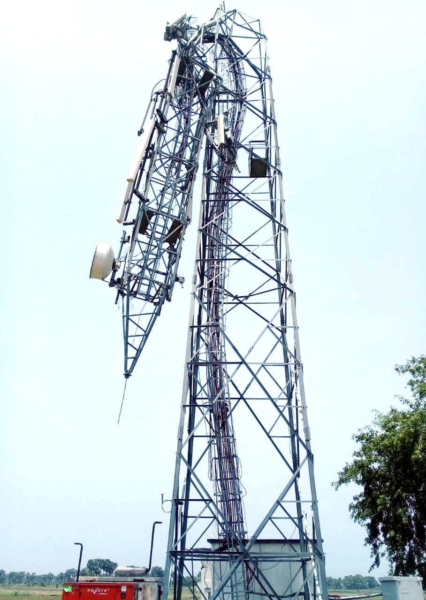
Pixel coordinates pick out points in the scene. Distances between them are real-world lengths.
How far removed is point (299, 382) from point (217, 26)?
12.9m

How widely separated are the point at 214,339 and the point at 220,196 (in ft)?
16.5

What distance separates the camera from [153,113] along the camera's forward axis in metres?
17.5

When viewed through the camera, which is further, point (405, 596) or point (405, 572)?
point (405, 572)

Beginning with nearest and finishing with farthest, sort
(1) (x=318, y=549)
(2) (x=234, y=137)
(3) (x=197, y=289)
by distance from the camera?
(1) (x=318, y=549), (3) (x=197, y=289), (2) (x=234, y=137)

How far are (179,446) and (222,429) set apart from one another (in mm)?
2997

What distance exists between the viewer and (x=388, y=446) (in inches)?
837

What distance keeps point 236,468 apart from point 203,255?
6779mm

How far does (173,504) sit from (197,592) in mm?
24378

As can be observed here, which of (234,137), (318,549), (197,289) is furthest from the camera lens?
(234,137)

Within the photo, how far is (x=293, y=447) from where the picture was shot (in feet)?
47.3

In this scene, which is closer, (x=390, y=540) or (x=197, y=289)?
(x=197, y=289)

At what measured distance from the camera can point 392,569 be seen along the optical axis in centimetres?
2167

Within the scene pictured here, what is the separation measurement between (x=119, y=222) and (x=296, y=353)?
651cm

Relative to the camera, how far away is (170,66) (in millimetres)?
18109

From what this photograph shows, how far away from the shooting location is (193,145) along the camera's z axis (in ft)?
60.0

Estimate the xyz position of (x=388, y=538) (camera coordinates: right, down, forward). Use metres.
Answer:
(7.11, 9.68, 21.78)

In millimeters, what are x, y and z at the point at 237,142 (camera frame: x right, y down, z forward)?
(837, -5346, 18234)

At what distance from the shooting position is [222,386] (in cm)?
1692

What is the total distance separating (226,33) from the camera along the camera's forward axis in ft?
63.6

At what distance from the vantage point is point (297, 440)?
47.5ft

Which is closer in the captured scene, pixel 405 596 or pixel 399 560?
pixel 405 596

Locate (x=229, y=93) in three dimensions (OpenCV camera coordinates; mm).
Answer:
(565, -7234, 18750)
